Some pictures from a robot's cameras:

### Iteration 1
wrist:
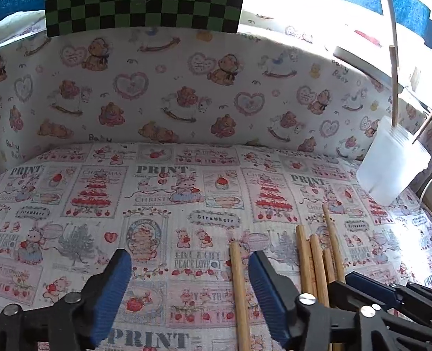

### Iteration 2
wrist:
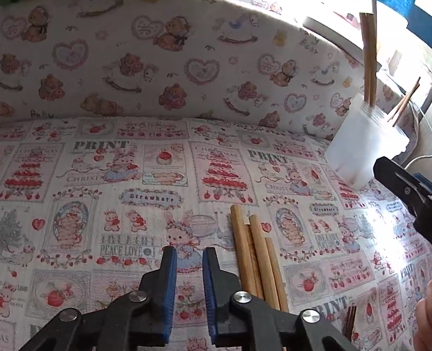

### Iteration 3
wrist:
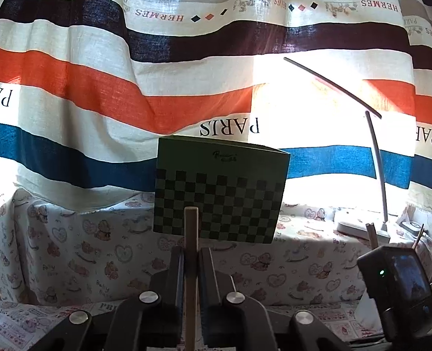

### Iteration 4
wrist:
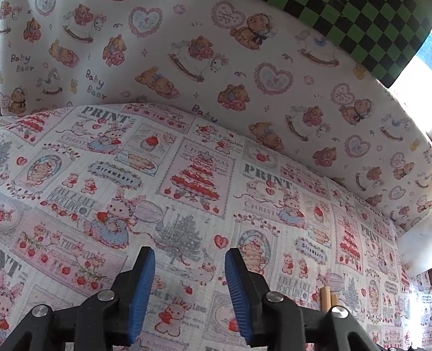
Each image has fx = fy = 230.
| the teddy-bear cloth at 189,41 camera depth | 17.9 centimetres |
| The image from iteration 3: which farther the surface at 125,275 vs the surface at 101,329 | the surface at 125,275 |
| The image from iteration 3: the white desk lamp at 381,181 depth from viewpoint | 35.5 centimetres |
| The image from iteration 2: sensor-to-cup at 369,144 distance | 22.5 centimetres |
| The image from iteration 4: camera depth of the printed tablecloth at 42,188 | 12.5 centimetres |
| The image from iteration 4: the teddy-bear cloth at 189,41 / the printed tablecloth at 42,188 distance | 17.3 centimetres |
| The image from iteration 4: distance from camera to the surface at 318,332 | 6.1 centimetres |
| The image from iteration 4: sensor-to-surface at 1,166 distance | 12.1 centimetres |
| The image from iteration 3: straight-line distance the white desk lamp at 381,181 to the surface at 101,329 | 47.4 centimetres |
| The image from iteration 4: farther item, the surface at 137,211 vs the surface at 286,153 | the surface at 286,153 |
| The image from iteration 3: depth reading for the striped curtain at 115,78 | 28.8 centimetres |
